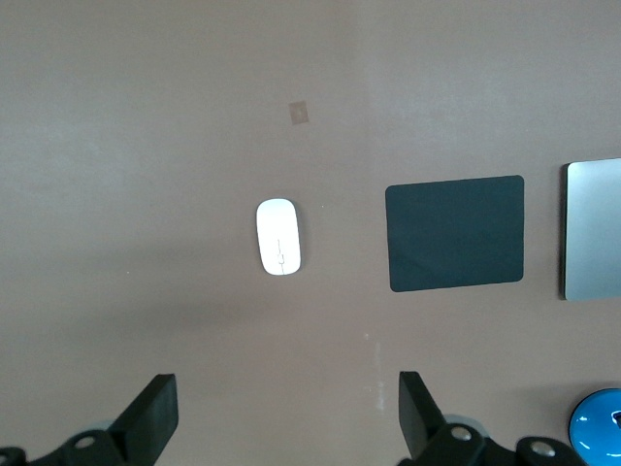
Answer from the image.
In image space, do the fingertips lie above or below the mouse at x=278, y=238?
below
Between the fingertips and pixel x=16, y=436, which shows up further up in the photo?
the fingertips
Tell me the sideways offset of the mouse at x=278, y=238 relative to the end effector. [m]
left 0.041 m
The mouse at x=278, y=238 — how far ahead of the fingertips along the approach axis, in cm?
38.7 cm
